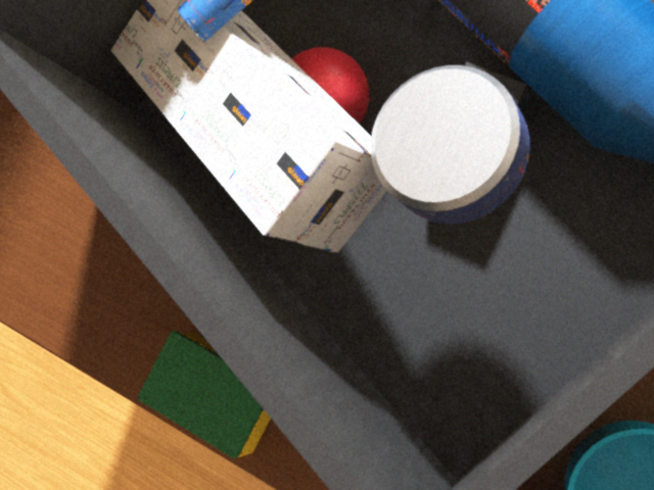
- How far off is the can seen at (451, 144) from the spot at pixel (32, 62)? Tell me briefly.
- ~25.7 cm
- Depth ordering question: the can seen at (451, 144) in front of the sponge seen at (203, 395) relative to the camera? True or false?
- True
- Between the sponge seen at (203, 395) and the box seen at (255, 124), how far is it? Tell me briefly.
- About 21.0 cm, straight-line.
- Quick one: depth of the box seen at (255, 124)? Tell me briefly.
- Looks like 51.8 cm.
- What's the depth of the spot at pixel (32, 62) in this frame? Tell me briefly.
- Looks like 53.1 cm.
- What's the depth of the spot at pixel (161, 200) in this frame? Tell me briefly.
- Estimated at 52.9 cm.
- What's the range from the camera to the spot at pixel (251, 84)? Tell me briefly.
- That's 52.5 cm.
- At what distance from the camera does the spot at pixel (71, 107) appear? Tell me briefly.
- About 52.3 cm.
